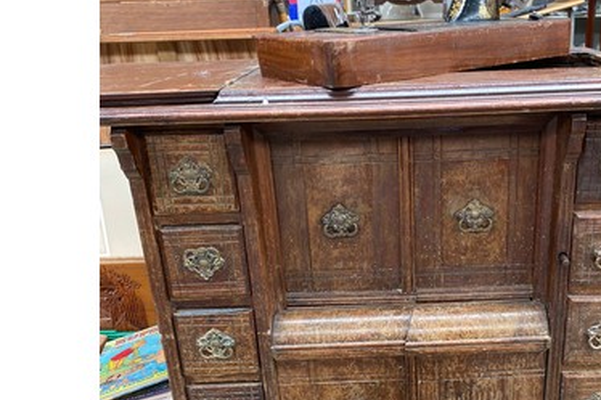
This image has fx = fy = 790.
In the depth comparison of the colourful book cover at (130, 363) and the wooden cabinet lid at (410, 330), the closer one is the wooden cabinet lid.
In the real world, the longest dimension of the wooden cabinet lid at (410, 330) is about 35.5 centimeters.
